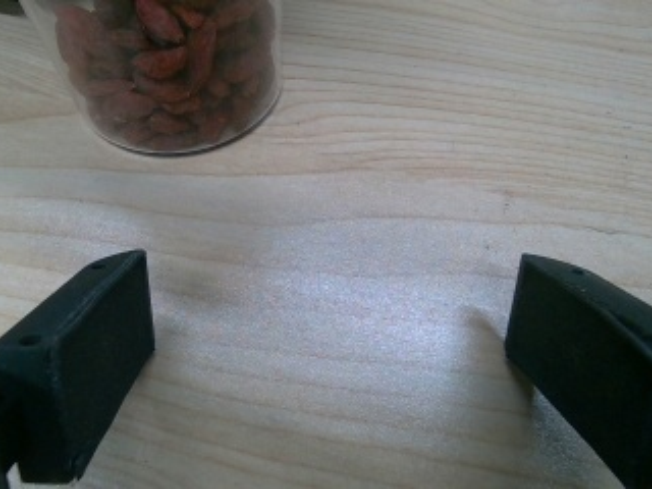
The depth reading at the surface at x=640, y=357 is 0.06m.
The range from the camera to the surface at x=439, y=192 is 0.12m.
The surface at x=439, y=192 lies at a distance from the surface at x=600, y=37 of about 0.09m.
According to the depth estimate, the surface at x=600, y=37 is 0.16m from the camera.
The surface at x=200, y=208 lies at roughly 0.12m from the camera.
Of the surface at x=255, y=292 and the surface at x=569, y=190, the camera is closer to the surface at x=255, y=292.
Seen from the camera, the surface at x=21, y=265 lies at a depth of 0.10m.
